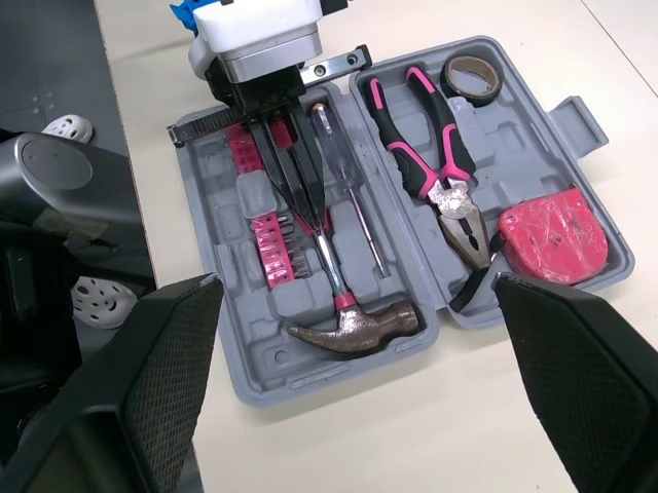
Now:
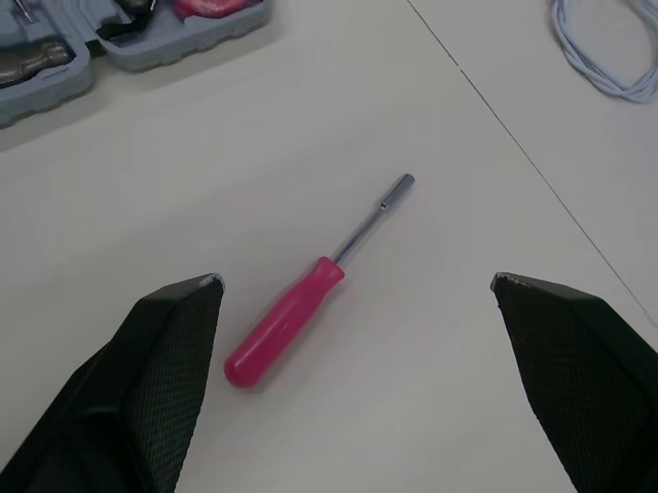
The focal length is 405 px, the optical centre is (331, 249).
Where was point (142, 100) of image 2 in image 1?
[473, 367]
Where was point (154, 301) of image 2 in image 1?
on the gripper
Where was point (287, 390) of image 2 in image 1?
out of view
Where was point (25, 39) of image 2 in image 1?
[379, 296]
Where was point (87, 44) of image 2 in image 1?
[437, 312]
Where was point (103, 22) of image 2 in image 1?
[451, 286]
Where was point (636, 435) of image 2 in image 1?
on the gripper
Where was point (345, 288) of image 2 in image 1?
out of view
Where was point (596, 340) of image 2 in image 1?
on the gripper
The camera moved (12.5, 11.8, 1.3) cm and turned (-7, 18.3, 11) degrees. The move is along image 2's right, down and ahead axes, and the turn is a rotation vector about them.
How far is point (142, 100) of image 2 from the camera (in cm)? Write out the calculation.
Same point in image 1: (473, 367)
Lens distortion: small
With the camera's turn undone = (473, 367) rotated by (7, -18.3, -11) degrees = (351, 295)
Disparity in x = 351 - 142 = 209 px
Pixels from centre = 351 - 331 = 20 px
Depth = (focal length * move right - pixels from centre * move ahead) / disparity = (405 * 12.5 - 20 * 1.3) / 209 = (5062.5 - 26) / 209 = 5036.5 / 209 = 24.1 cm
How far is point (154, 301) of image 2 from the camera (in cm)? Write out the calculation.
Same point in image 1: it moves with the camera, so can't triangulate
Depth: about 7.5 cm
